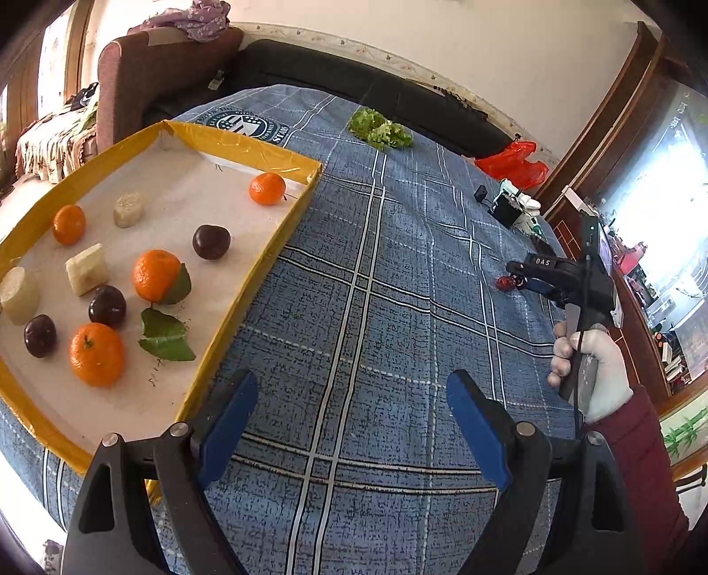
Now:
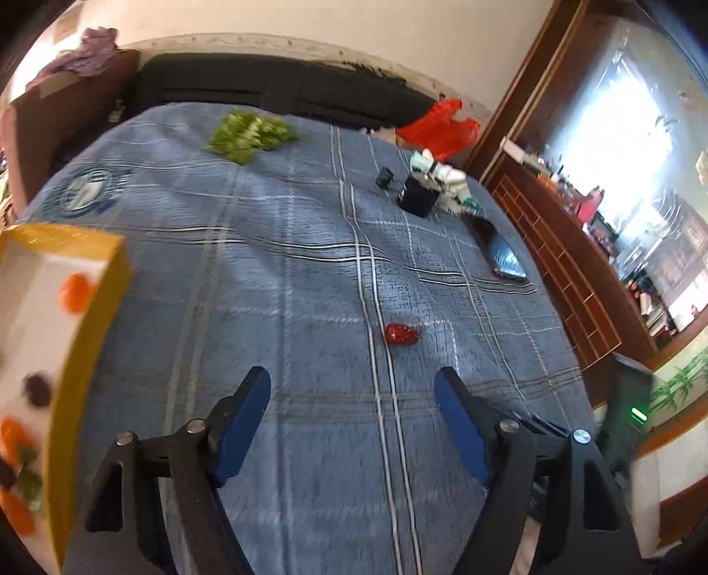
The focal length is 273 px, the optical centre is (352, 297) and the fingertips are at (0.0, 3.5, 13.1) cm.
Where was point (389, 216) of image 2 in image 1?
[487, 219]
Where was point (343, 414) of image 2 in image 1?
[467, 327]
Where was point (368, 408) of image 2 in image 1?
[481, 329]
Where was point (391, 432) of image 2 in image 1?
[493, 349]
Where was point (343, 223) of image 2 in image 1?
[458, 215]
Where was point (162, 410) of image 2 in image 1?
[345, 288]
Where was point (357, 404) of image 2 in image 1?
[474, 324]
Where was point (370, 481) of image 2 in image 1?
[482, 374]
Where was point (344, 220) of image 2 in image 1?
[458, 213]
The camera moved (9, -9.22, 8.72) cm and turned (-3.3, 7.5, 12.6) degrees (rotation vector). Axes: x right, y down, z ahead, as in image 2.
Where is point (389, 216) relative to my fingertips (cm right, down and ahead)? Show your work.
Same point in image 1: (487, 219)
Lens distortion: too large to triangulate
Depth by eye ≈ 34.1 cm
Right of the camera ≈ 4.7 cm
Down from the camera ≈ -10.6 cm
Offset = (right, down, depth) - fingertips = (4.7, -10.6, 34.1) - (0.0, 3.5, 13.1) = (4.7, -14.1, 21.0) cm
Between the fingers? no
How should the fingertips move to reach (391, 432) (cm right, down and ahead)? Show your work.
Same point in image 1: (493, 349)
Lens distortion: too large to triangulate
Depth by eye ≈ 18.5 cm
Right of the camera ≈ 2.9 cm
Down from the camera ≈ 10.1 cm
Offset = (right, down, depth) - fingertips = (2.9, 10.1, 18.5) - (0.0, 3.5, 13.1) = (2.9, 6.6, 5.4) cm
Between the fingers? no
